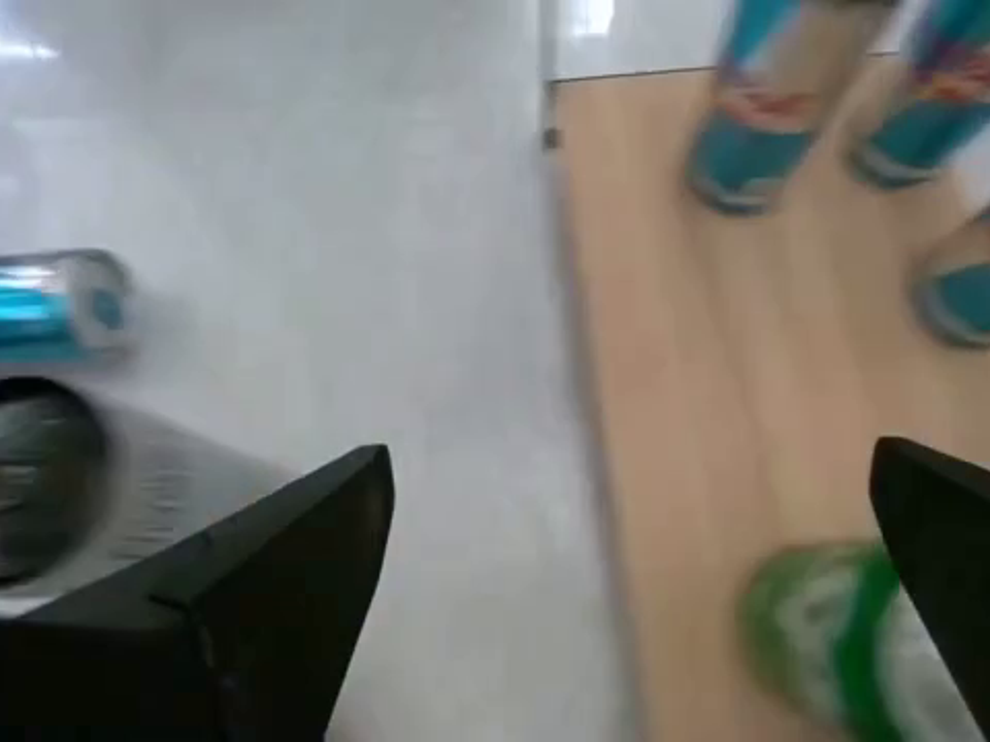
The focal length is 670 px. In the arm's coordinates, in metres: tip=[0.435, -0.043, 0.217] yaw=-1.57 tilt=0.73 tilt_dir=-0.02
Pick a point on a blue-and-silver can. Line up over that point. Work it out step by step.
Blue-and-silver can: at (797, 44)
Going straight down, the gripper lands at: (582, 581)
Gap right in the image ≈ 0.066 m
Gap up in the image ≈ 0.159 m
Image right, in the arm's axes = (cos(yaw), sin(yaw)) = (cos(-1.57), sin(-1.57)) = (0.001, -1.000)
Image up, in the arm's axes = (-sin(yaw), cos(yaw)) = (1.000, 0.001)
Move = gap right × image right + gap up × image up = 0.066 × (0.001, -1.000) + 0.159 × (1.000, 0.001) = (0.159, -0.066) m
Target = tip + move = (0.435, -0.043) + (0.159, -0.066) = (0.594, -0.109) m
Distance to move = √(0.159² + (-0.066)²) = 0.172 m
Lined up before the move (within 0.02 m)? 0.172 ≥ 0.02, so no
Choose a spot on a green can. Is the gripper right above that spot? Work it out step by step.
Green can: at (842, 652)
Going straight down, the gripper lands at: (582, 581)
Gap right in the image ≈ 0.061 m
Gap up in the image ≈ -0.027 m
Image right, in the arm's axes = (cos(yaw), sin(yaw)) = (cos(-1.57), sin(-1.57)) = (0.001, -1.000)
Image up, in the arm's axes = (-sin(yaw), cos(yaw)) = (1.000, 0.001)
Move = gap right × image right + gap up × image up = 0.061 × (0.001, -1.000) + (-0.027) × (1.000, 0.001) = (-0.027, -0.061) m
Target = tip + move = (0.435, -0.043) + (-0.027, -0.061) = (0.408, -0.104) m
Distance to move = √((-0.027)² + (-0.061)²) = 0.067 m
Lined up (within 0.02 m)? 0.067 ≥ 0.02, so no
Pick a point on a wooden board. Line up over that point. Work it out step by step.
Wooden board: at (768, 361)
Going straight down, the gripper lands at: (582, 581)
Gap right in the image ≈ 0.082 m
Gap up in the image ≈ 0.091 m
Image right, in the arm's axes = (cos(yaw), sin(yaw)) = (cos(-1.57), sin(-1.57)) = (0.001, -1.000)
Image up, in the arm's axes = (-sin(yaw), cos(yaw)) = (1.000, 0.001)
Move = gap right × image right + gap up × image up = 0.082 × (0.001, -1.000) + 0.091 × (1.000, 0.001) = (0.091, -0.082) m
Target = tip + move = (0.435, -0.043) + (0.091, -0.082) = (0.526, -0.125) m
Distance to move = √(0.091² + (-0.082)²) = 0.122 m
Lined up before the move (within 0.02 m)? 0.122 ≥ 0.02, so no
